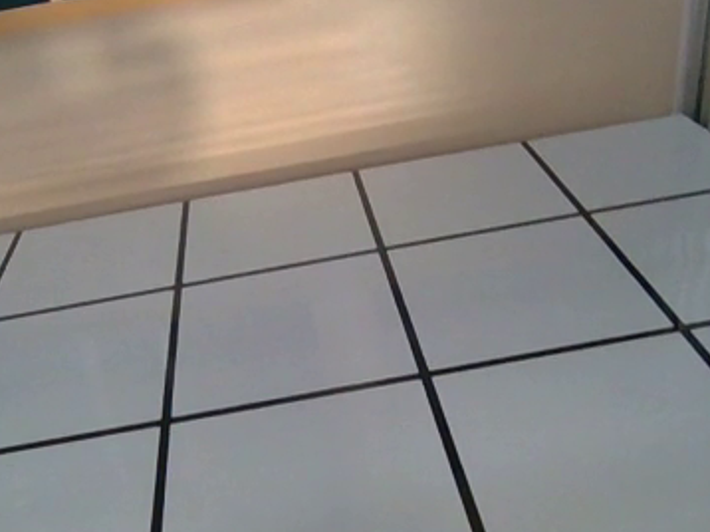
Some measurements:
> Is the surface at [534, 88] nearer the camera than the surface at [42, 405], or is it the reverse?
The surface at [42, 405]
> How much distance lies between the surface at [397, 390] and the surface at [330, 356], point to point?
3.6 centimetres
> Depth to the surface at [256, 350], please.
32.3 centimetres
